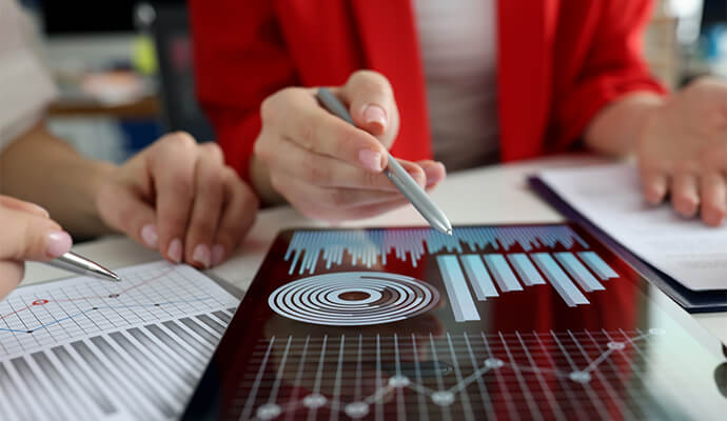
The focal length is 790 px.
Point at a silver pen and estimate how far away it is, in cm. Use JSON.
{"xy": [395, 173], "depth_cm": 46.8}
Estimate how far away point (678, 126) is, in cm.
68.5
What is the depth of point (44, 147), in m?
0.684
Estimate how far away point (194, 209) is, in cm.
53.3
